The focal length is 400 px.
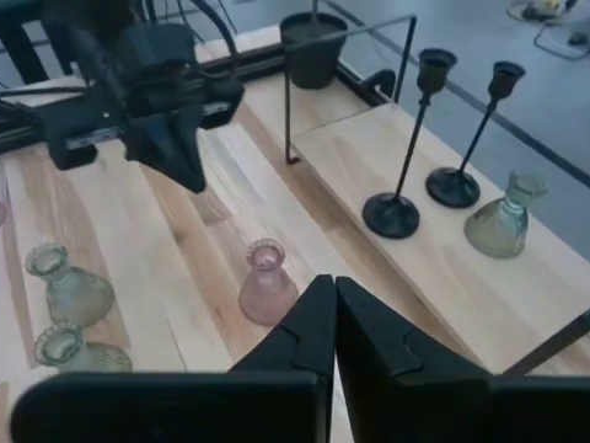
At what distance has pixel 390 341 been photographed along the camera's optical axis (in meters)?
0.07

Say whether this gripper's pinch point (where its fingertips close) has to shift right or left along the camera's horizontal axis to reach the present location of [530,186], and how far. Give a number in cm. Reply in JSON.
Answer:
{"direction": "right", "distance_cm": 22.8}

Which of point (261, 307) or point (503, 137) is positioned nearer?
point (261, 307)

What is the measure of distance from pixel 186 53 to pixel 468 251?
36.4 cm

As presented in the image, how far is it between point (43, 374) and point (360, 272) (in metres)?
0.36

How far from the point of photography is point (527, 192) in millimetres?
395

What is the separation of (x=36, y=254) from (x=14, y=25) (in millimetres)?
745

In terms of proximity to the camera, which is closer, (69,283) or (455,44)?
(69,283)

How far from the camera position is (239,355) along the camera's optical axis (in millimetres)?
425

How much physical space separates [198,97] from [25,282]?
328 mm

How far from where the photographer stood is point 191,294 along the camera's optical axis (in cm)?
47.0

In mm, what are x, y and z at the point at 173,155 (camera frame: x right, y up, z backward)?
(-97, 53, -320)

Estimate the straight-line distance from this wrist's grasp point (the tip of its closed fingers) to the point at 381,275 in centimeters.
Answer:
39.6

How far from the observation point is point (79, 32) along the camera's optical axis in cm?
31.6

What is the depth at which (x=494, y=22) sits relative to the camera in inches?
116.56

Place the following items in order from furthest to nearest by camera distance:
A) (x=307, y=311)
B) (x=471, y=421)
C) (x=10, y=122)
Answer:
(x=10, y=122) → (x=307, y=311) → (x=471, y=421)

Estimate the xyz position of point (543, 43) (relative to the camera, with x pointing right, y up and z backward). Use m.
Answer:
(1.729, 1.234, -2.733)

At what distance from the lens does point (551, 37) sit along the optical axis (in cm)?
278.5

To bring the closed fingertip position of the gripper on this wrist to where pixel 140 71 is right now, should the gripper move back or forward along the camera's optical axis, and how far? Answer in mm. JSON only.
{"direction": "forward", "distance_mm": 195}

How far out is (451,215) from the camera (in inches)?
19.49

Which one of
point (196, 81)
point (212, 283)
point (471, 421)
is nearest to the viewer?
point (471, 421)

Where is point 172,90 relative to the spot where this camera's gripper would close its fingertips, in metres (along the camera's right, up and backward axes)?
(-0.111, 0.126, -0.217)

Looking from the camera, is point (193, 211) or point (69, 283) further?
point (193, 211)

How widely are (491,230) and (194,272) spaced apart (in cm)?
34.9

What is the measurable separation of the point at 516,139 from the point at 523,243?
1885 mm

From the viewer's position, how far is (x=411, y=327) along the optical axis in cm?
7.1

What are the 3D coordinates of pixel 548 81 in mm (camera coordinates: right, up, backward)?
(1566, 861, -2428)
